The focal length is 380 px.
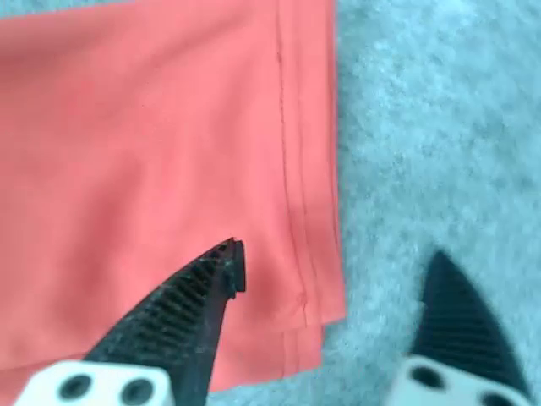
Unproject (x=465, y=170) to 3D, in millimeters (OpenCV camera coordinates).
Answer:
(91, -13, 176)

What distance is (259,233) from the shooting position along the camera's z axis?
172 millimetres

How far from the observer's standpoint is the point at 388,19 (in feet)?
0.536

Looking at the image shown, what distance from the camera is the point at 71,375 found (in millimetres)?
74

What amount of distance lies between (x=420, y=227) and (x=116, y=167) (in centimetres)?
13.9

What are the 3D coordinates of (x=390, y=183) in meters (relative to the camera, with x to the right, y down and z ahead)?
(0.057, -0.007, 0.175)

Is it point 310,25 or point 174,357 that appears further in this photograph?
point 310,25

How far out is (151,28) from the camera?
158 mm

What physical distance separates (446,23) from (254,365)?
0.177 metres

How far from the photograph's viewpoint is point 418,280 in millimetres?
183

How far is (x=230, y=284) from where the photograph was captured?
0.405ft

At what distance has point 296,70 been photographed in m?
0.164

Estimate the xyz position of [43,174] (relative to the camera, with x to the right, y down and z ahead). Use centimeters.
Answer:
(-9.5, -1.0, 16.4)

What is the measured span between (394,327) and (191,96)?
0.470 ft

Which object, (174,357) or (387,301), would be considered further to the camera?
(387,301)

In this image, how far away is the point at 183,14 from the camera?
0.157 m

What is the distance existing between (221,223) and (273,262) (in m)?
0.029

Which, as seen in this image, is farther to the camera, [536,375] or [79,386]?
[536,375]

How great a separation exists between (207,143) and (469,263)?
135mm

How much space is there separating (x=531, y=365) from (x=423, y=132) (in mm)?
133

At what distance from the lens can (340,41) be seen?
0.164m
